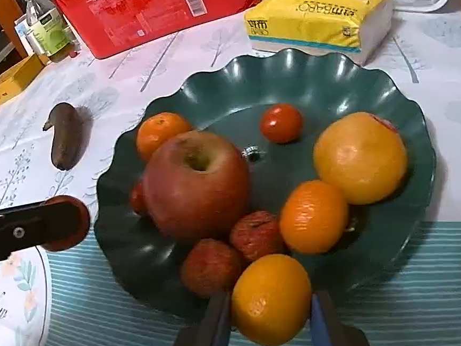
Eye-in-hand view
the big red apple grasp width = 6.2 centimetres
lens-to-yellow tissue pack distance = 25.7 centimetres
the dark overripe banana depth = 29.1 centimetres
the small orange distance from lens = 11.0 centimetres
